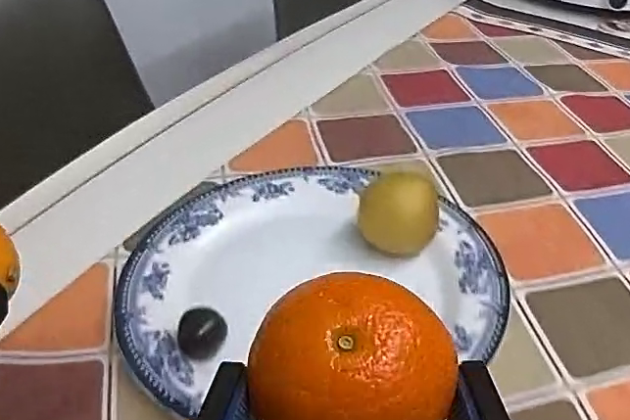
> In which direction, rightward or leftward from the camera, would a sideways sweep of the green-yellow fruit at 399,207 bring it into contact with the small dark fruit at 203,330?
leftward
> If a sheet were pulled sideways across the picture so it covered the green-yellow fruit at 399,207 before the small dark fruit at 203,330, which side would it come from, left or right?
right
